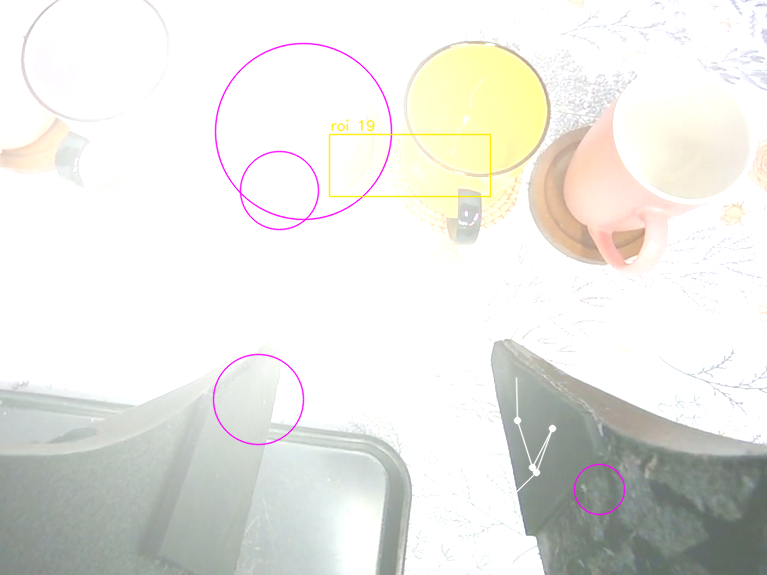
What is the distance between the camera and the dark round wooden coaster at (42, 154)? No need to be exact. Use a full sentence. The distance between the camera and the dark round wooden coaster at (42, 154) comes out to 35 centimeters.
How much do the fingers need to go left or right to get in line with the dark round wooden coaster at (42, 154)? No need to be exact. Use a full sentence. The lateral offset of the dark round wooden coaster at (42, 154) from the gripper fingertips is 26 centimeters to the left.
